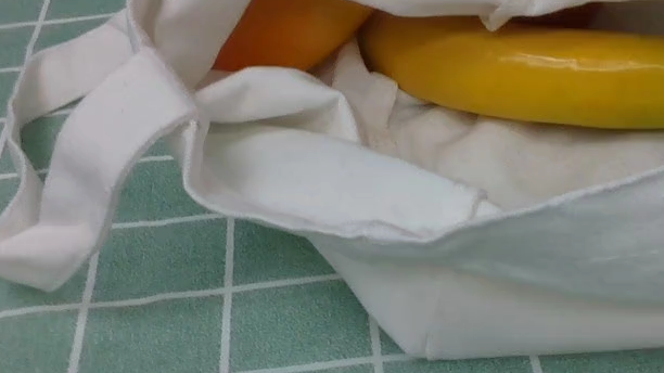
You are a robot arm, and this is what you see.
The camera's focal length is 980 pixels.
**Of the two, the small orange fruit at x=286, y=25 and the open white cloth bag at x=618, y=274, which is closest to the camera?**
open white cloth bag

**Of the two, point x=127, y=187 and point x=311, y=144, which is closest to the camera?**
point x=311, y=144

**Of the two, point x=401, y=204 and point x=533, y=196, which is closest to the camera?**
point x=401, y=204

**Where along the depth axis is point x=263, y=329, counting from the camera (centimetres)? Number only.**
31.7

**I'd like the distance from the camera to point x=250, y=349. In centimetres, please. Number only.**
31.1

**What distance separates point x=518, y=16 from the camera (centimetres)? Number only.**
33.5

